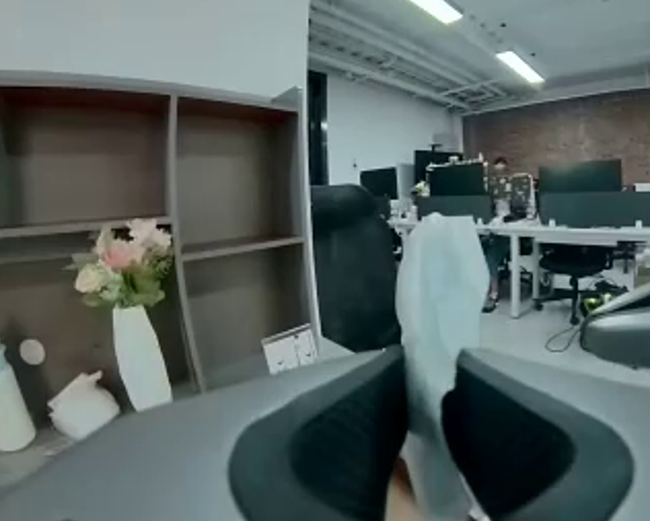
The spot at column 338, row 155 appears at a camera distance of 4.06m.
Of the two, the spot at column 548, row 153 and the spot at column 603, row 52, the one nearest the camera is the spot at column 603, row 52.
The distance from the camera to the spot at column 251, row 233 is 0.74m.
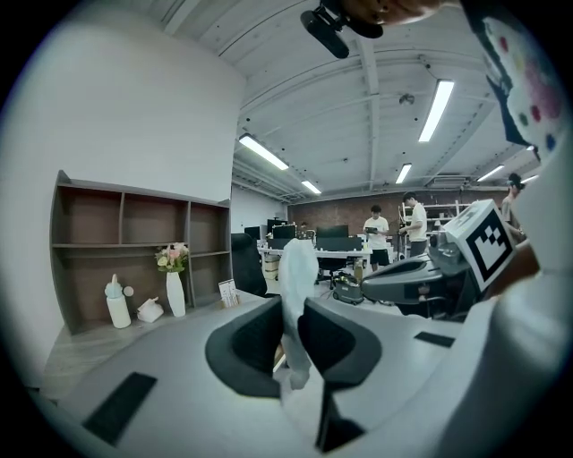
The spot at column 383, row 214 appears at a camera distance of 4.20m.
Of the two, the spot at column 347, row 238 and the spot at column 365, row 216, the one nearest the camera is the spot at column 347, row 238.
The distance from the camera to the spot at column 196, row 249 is 0.72m.
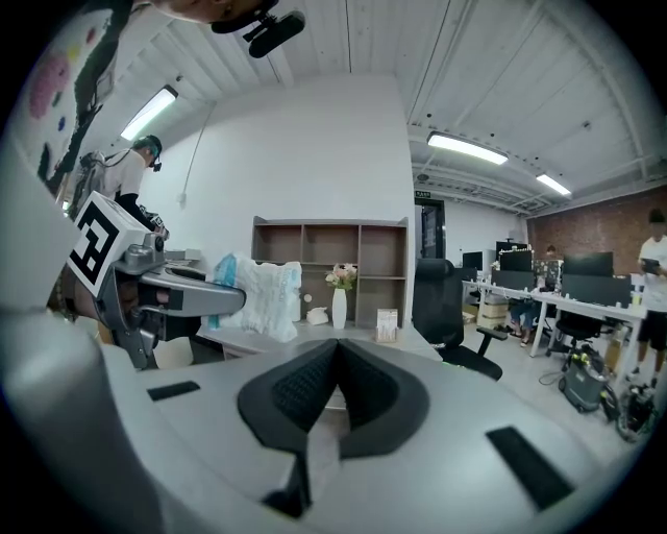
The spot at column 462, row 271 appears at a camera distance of 2.83m.
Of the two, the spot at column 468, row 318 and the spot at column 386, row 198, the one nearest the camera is the spot at column 386, row 198.
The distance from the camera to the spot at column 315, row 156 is 0.94m.
